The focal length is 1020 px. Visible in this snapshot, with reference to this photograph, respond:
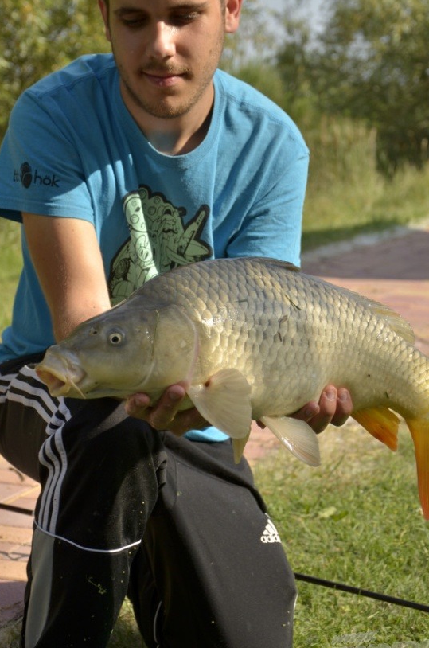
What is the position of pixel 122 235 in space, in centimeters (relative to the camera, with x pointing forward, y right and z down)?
(227, -20, -20)

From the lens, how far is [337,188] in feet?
37.0

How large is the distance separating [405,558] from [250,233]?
90 centimetres

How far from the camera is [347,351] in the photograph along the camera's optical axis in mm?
1905

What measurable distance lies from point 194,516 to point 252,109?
990 millimetres

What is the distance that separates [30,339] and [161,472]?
0.57 m

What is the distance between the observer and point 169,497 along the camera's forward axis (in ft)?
6.60

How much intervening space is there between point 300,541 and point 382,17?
1763 cm

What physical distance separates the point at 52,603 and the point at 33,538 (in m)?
0.15

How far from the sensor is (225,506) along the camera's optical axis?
2.17 metres

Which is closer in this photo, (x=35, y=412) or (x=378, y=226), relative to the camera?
(x=35, y=412)

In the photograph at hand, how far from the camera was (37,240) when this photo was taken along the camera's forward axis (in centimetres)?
214

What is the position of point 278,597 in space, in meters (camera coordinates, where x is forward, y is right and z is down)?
(2.13, 0.13, 0.57)

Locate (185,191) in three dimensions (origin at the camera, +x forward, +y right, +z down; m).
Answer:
(2.31, -0.07, -0.30)

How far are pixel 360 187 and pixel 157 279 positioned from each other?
9.75 m

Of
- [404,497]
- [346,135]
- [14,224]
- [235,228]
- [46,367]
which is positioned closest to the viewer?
[46,367]

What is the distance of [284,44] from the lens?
71.7 ft

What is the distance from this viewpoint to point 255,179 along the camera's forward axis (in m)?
2.39

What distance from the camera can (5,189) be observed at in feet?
7.37

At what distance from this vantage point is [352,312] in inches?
75.0

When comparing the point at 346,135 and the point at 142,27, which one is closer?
the point at 142,27

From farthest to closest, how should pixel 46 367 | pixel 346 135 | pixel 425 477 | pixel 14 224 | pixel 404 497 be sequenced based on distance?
pixel 346 135 > pixel 14 224 > pixel 404 497 > pixel 425 477 > pixel 46 367

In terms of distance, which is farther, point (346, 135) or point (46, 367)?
point (346, 135)
